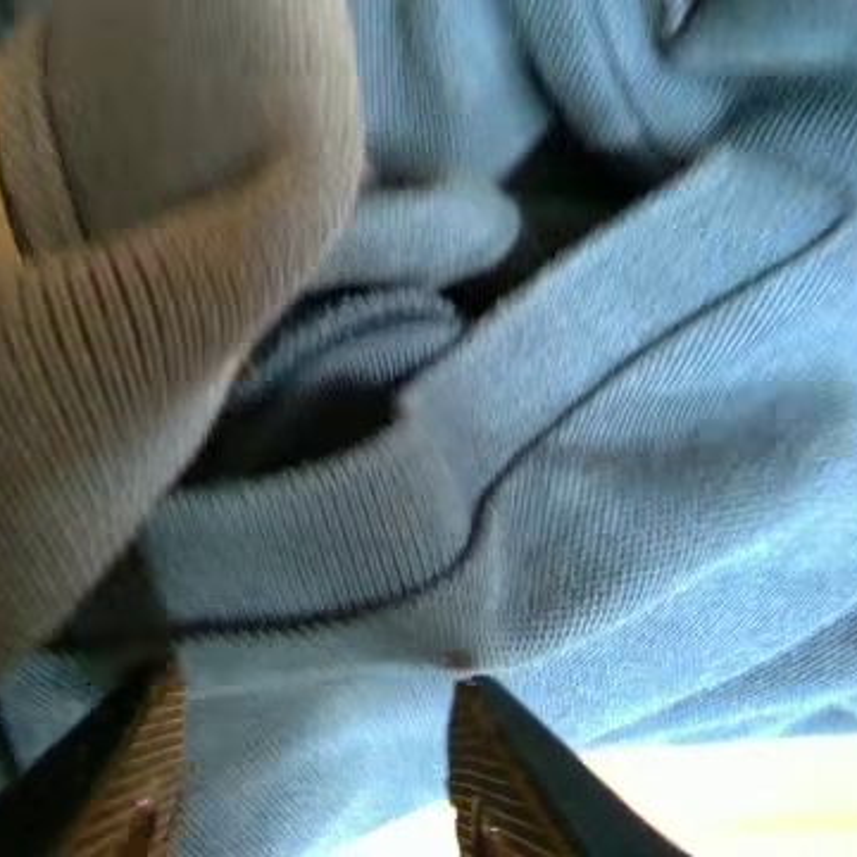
To point the jaws dead-on at the garment at [591, 424], how much should they move horizontally and vertically in the gripper's frame? (in millimetres) 41 millimetres to the right, then 22 millimetres up
After a 14 millimetres push forward along its pointing axis, is the end effector still shy of the garment at [591, 424]? Reply YES or NO. YES
